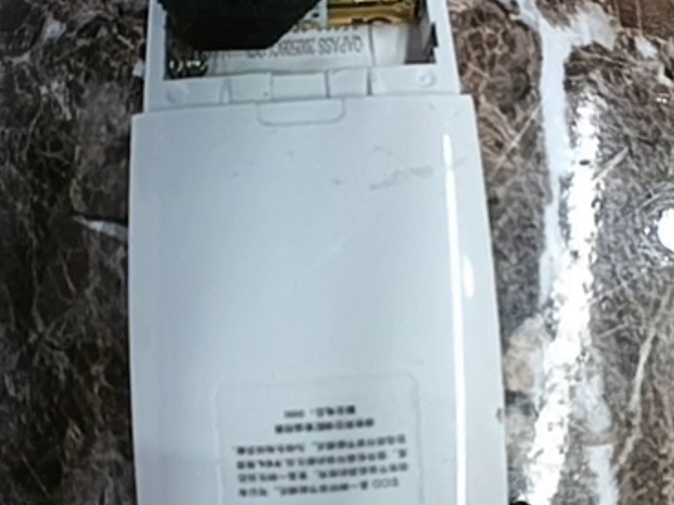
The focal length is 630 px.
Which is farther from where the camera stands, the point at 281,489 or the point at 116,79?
the point at 116,79

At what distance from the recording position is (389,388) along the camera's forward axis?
0.09 metres

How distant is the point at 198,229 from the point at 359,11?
0.151 feet

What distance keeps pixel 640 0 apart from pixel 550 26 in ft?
0.08

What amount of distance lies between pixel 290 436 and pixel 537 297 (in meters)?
0.05

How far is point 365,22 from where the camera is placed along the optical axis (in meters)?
0.10

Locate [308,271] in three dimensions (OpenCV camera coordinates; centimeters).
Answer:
(-0.4, 0.3, 8.9)

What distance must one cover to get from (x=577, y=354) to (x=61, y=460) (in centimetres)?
9.4

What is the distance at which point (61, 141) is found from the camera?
0.11 m

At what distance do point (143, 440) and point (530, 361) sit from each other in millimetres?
65

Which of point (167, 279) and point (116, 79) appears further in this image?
point (116, 79)

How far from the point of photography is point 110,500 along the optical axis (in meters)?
0.10

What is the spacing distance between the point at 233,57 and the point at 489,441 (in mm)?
73

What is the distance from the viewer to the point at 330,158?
0.09m

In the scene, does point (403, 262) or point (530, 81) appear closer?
point (403, 262)

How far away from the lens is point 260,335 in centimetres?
8.8

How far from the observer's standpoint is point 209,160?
0.09 meters

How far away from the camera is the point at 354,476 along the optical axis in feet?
0.28

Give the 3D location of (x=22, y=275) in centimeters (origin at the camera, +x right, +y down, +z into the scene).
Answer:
(-5.8, 0.5, 10.6)

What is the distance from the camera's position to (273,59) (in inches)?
3.94

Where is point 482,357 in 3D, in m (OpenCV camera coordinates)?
(0.021, 0.015, 0.088)
